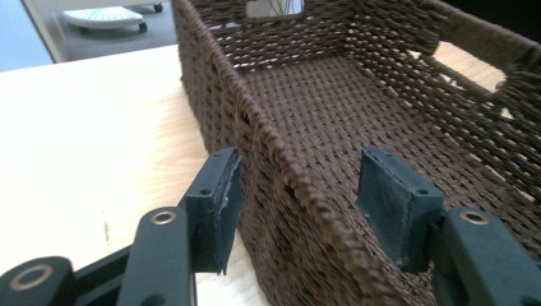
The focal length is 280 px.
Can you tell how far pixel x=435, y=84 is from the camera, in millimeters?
The depth is 310 millimeters.

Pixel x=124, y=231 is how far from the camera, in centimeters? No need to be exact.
It's roughly 21 centimeters from the lens.

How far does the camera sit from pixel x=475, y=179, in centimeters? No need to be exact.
About 26 centimeters from the camera.

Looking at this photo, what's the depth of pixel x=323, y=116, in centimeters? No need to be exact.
31 centimeters from the camera.

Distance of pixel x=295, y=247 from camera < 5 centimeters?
no

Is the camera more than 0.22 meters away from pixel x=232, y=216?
no

